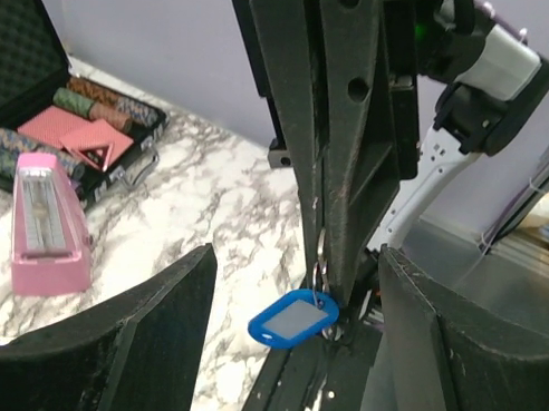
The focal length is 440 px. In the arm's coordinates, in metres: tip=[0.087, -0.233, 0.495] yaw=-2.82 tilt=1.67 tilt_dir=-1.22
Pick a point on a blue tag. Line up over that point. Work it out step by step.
Blue tag: at (294, 319)
Spot straight below the gripper: (273, 310)
Gap right in the picture ~ 0.007 m
Gap up in the picture ~ -0.003 m
Picture right, in the arm's axes = (cos(yaw), sin(yaw)) = (cos(-2.82), sin(-2.82)) = (-0.949, -0.316)
Picture up, in the arm's axes = (-sin(yaw), cos(yaw)) = (0.316, -0.949)
Move = gap right * picture right + gap up * picture up = 0.007 * (-0.949, -0.316) + (-0.003) * (0.316, -0.949) = (-0.008, 0.001) m
New position = tip + move = (0.087, -0.233) + (-0.008, 0.001) = (0.079, -0.232) m
Distance to move = sqrt((-0.008)**2 + 0.001**2) = 0.008 m
Lined up before the move (within 0.02 m)? 0.008 < 0.02, so yes
